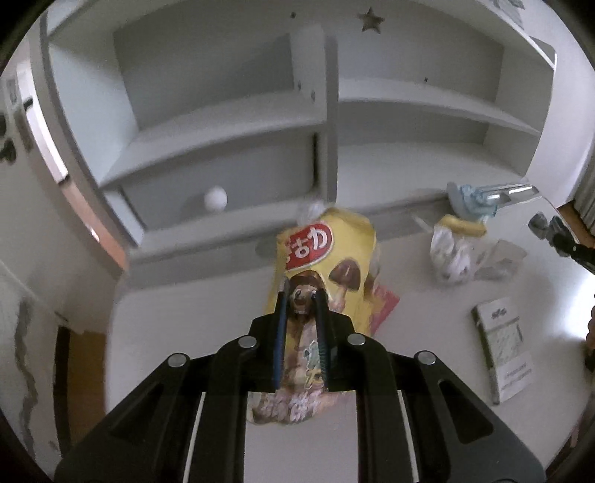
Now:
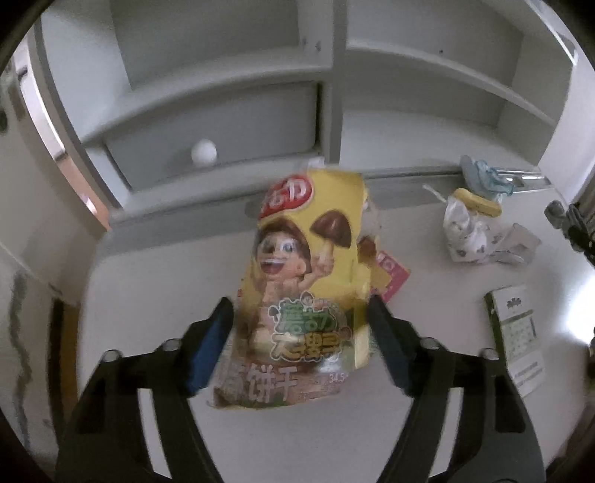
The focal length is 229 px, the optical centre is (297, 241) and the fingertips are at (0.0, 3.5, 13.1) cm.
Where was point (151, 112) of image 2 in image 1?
[166, 162]
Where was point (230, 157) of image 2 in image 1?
[239, 202]
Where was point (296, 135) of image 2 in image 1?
[296, 179]
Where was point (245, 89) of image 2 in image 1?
[251, 143]
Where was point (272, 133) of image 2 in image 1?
[276, 179]
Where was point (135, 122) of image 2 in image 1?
[151, 170]
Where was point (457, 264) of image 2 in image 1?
[443, 285]
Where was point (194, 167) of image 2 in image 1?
[206, 211]
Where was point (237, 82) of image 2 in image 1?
[243, 137]
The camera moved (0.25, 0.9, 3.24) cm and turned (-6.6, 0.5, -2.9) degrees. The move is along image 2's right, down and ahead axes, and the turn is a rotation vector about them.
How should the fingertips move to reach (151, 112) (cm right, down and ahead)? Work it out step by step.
In image 1: (166, 162)
Lens distortion: too large to triangulate
Estimated depth ≈ 15.2 cm
Right of the camera ≈ -13.3 cm
Down from the camera ≈ -11.8 cm
From the fingertips = (right, down, depth) − fingertips = (-13.3, -11.8, 15.2) − (0.0, 3.5, 13.1) = (-13.3, -15.3, 2.1) cm
Between the fingers? no
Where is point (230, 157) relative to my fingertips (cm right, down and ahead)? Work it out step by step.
In image 1: (239, 202)
Lens distortion: too large to triangulate
Estimated depth ≈ 23.5 cm
Right of the camera ≈ -7.5 cm
Down from the camera ≈ -9.4 cm
From the fingertips = (right, down, depth) − fingertips = (-7.5, -9.4, 23.5) − (0.0, 3.5, 13.1) = (-7.5, -12.9, 10.4) cm
Between the fingers? no
